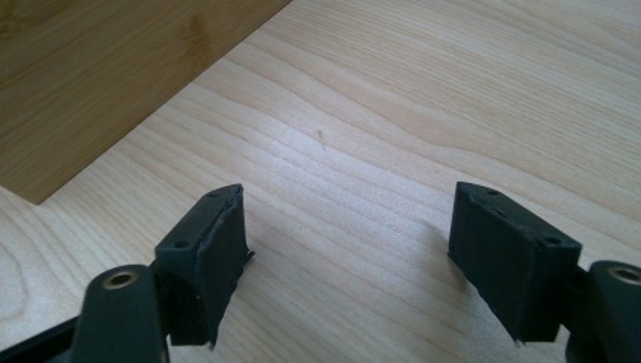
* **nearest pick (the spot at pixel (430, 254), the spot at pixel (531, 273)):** the spot at pixel (531, 273)
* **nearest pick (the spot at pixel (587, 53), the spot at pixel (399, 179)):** the spot at pixel (399, 179)
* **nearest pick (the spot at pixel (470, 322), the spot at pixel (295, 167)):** the spot at pixel (470, 322)
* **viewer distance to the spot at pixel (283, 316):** 95 millimeters
